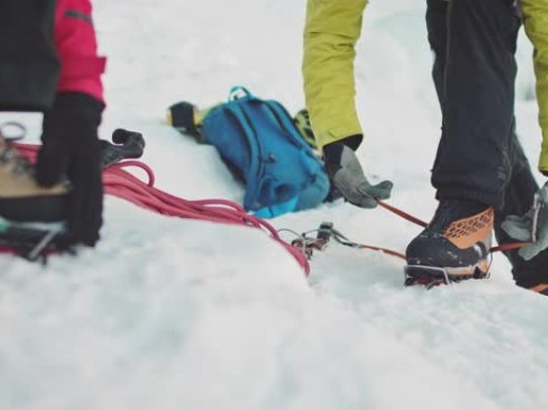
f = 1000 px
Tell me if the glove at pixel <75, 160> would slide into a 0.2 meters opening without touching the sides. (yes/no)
yes
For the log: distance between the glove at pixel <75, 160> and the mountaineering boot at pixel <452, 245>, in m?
0.83 meters or so.
